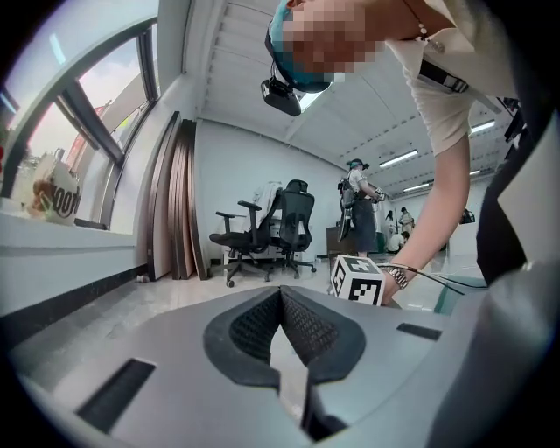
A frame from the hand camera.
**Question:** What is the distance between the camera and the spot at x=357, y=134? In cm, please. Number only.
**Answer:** 286.5

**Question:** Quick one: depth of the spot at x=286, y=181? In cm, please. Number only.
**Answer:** 300.2

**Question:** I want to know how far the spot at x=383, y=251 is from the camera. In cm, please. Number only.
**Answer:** 401.3

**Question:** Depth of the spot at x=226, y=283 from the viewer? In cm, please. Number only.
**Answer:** 107.4

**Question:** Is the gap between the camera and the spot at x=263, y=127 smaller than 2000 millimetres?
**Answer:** No.

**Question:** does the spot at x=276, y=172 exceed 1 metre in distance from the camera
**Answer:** Yes.

